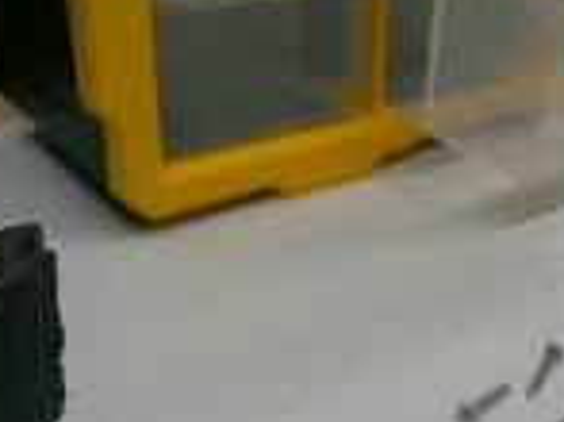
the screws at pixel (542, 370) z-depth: 26.6 cm
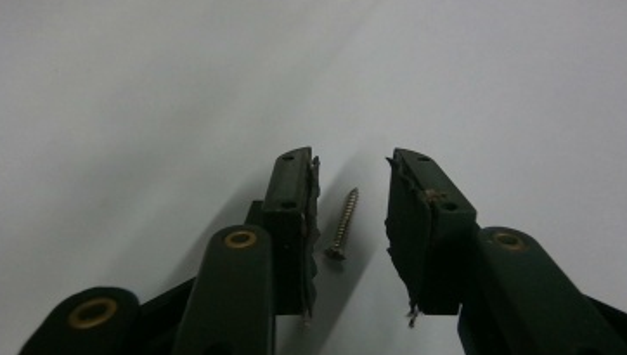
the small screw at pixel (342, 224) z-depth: 11.6 cm
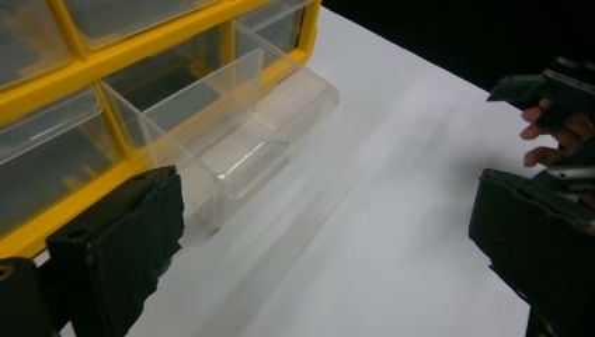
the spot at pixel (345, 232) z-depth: 27.2 cm
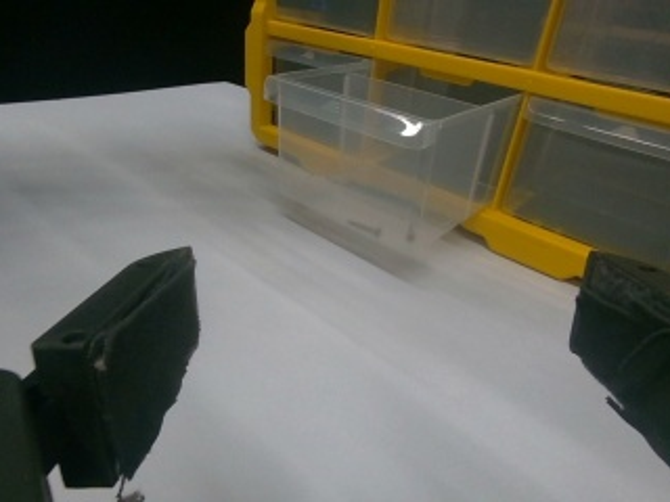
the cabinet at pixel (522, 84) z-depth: 27.9 cm
